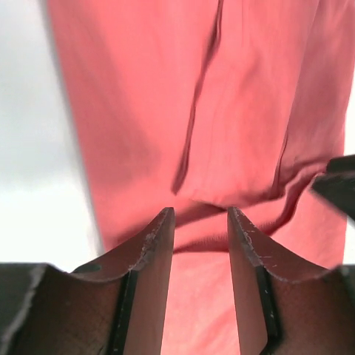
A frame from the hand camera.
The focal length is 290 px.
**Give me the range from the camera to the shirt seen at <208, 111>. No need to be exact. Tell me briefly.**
Close to 20 cm.

